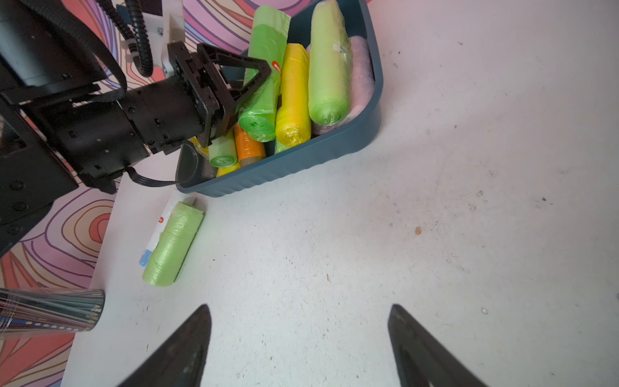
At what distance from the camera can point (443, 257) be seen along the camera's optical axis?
207 mm

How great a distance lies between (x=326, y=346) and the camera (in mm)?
234

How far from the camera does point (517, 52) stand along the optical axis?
0.233 meters

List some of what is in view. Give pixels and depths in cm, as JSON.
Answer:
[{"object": "storage box", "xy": [301, 161], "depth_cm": 28.4}, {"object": "paler green roll", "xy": [172, 248], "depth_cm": 37.9}]

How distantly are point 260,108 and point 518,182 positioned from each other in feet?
0.863

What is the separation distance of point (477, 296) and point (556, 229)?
7.8 cm

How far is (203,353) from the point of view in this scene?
8.8cm

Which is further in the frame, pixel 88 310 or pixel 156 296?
pixel 88 310

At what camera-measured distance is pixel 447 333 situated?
0.188 m

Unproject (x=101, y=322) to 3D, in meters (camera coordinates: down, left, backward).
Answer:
(0.272, 0.442, -0.486)

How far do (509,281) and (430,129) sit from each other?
158 millimetres

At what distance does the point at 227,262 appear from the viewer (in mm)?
350

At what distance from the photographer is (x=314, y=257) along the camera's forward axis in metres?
0.275

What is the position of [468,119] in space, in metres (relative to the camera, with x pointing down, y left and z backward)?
(-0.075, -0.186, -0.236)

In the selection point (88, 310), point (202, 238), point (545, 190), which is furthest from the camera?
point (88, 310)

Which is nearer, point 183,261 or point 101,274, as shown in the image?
point 183,261

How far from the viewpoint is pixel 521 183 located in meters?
0.196

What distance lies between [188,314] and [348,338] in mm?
272
